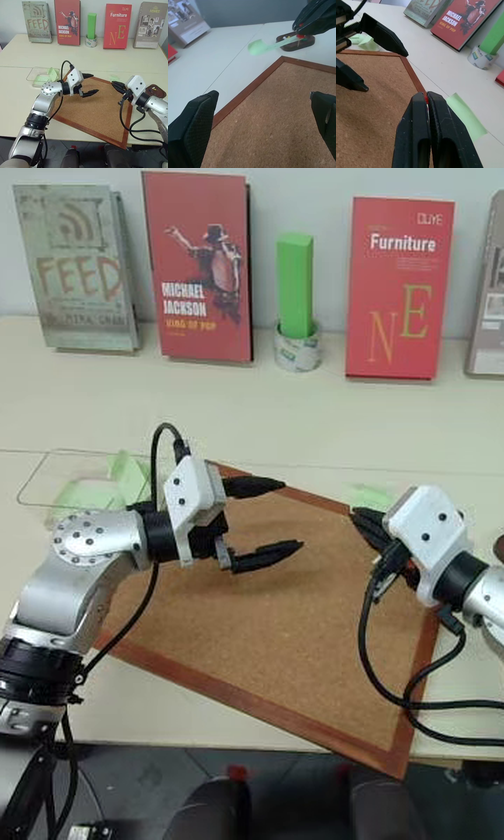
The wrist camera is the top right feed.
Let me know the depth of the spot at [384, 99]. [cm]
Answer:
24.1 cm
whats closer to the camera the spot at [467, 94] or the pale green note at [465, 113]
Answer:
the pale green note at [465, 113]
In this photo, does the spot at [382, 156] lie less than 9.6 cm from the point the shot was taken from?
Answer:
no
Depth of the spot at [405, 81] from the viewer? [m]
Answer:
0.300 m
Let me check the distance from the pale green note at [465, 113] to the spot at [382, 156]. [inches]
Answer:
7.3 in
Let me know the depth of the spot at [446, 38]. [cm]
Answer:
57.3 cm
